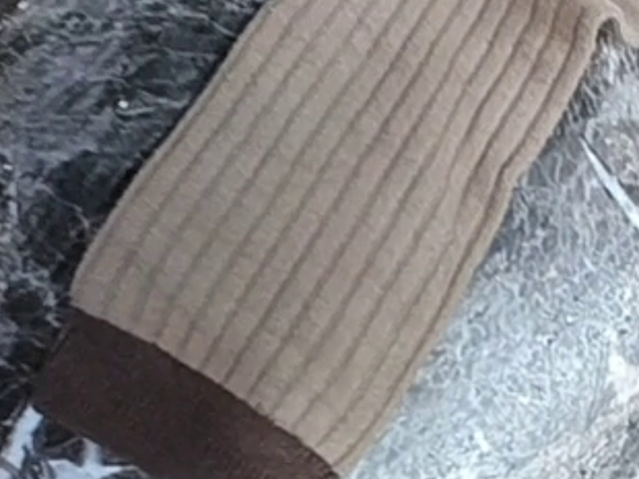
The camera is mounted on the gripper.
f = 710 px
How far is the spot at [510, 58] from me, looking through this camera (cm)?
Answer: 17
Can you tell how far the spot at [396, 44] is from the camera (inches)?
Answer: 7
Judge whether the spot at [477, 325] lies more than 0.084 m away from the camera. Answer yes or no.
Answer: Yes
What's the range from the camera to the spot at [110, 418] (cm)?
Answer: 16
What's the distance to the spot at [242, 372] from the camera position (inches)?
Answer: 6
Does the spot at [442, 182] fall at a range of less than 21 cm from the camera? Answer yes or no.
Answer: Yes
